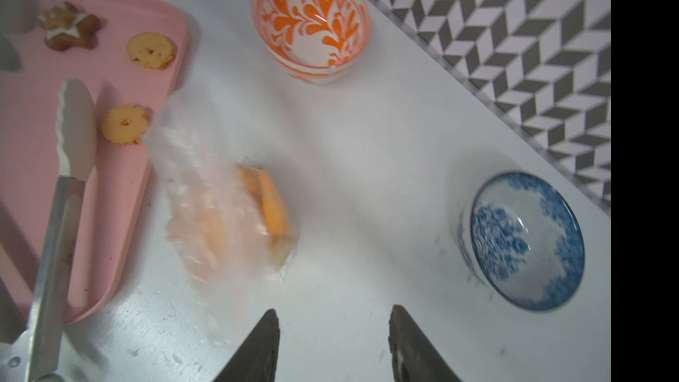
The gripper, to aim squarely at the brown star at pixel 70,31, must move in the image up.
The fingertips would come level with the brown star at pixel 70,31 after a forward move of 210mm.
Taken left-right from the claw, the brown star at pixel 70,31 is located 266mm to the left.
